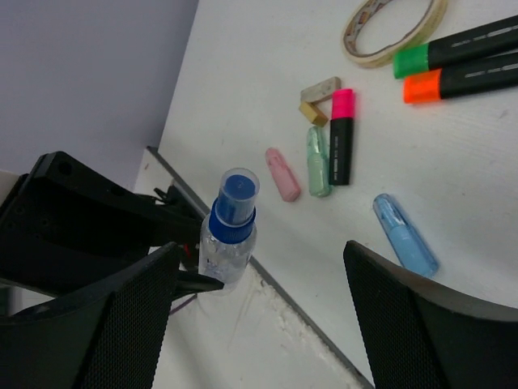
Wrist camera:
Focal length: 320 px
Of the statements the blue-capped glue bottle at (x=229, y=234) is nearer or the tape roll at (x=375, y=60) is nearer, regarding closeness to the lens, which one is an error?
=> The tape roll is nearer.
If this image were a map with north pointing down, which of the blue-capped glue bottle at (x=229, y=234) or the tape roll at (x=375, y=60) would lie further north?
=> The blue-capped glue bottle.
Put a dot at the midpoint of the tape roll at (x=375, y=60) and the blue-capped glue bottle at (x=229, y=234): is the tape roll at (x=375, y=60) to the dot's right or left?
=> Right.
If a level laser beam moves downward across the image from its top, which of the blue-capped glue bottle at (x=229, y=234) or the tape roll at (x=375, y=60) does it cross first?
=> The tape roll.
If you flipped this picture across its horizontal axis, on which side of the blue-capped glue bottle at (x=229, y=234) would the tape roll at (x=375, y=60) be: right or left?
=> Right.
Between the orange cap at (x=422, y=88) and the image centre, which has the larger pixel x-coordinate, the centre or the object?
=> The object.
